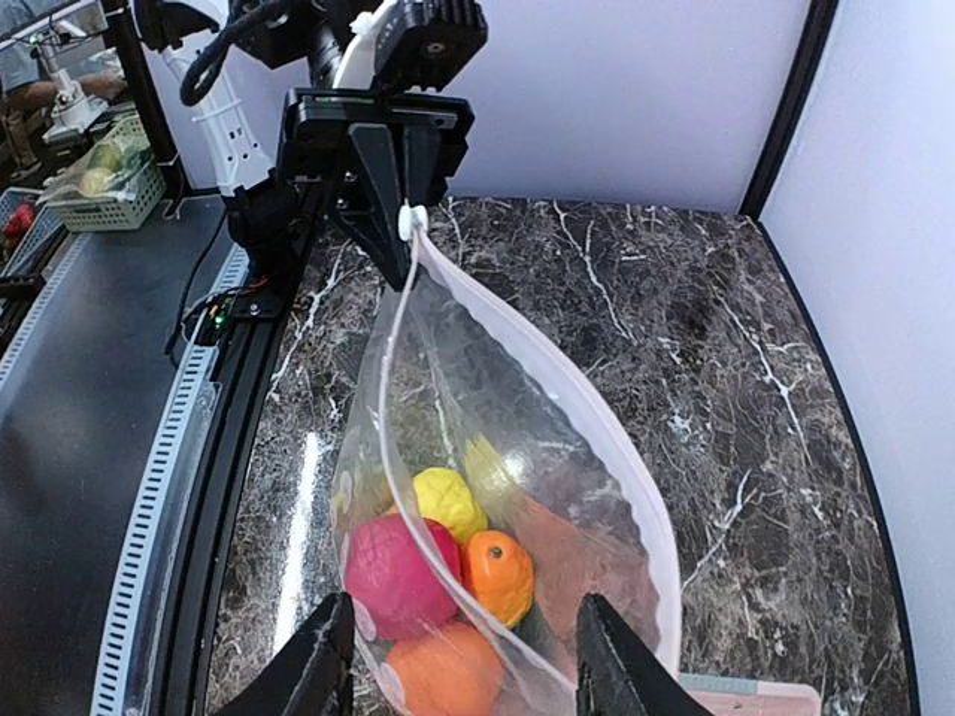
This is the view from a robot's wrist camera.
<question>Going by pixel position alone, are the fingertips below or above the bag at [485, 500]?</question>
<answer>below</answer>
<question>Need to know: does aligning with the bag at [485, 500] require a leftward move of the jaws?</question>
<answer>no</answer>
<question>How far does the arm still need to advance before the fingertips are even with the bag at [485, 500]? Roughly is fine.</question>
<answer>0.20 m</answer>
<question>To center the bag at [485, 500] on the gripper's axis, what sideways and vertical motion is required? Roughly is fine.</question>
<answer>right by 0.01 m, down by 0.14 m</answer>
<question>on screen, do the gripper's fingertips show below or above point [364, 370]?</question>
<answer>below</answer>
